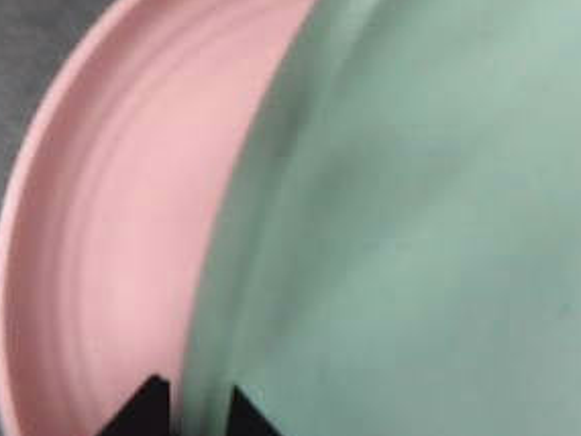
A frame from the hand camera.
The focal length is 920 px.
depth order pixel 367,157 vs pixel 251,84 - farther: Pixel 251,84.
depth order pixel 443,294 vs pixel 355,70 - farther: Pixel 443,294.
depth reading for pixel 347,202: 12 centimeters.
